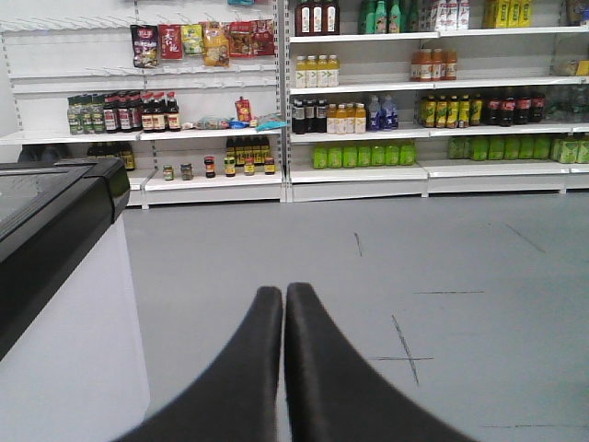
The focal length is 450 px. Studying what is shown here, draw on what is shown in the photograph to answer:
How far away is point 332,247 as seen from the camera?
2354 millimetres

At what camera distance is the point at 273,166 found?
3104 millimetres

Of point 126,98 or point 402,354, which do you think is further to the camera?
point 126,98

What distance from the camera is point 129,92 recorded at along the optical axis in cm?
315.2

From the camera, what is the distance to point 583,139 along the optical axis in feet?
9.892

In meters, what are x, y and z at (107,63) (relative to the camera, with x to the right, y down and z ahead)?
(-1.190, -0.940, 3.110)

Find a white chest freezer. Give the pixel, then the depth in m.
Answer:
(64, 305), 0.588 m

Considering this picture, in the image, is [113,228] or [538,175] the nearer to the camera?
[113,228]

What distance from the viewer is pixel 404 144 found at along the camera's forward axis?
3114mm

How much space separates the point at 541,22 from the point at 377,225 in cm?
180.6

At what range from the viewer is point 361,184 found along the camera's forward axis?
299.4cm

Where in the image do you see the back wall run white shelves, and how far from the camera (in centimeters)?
(354, 176), 302.5 centimeters

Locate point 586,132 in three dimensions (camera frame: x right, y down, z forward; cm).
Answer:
(202.9, -46.4, 306.1)

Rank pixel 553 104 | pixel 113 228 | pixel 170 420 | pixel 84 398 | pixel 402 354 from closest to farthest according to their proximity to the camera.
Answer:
1. pixel 170 420
2. pixel 84 398
3. pixel 113 228
4. pixel 402 354
5. pixel 553 104

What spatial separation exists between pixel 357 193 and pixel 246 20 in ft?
4.444

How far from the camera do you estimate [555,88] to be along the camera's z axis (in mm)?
3150

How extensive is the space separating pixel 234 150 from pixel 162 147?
540 mm

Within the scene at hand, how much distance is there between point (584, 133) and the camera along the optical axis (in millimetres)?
3062

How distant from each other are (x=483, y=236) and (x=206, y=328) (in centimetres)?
155.2
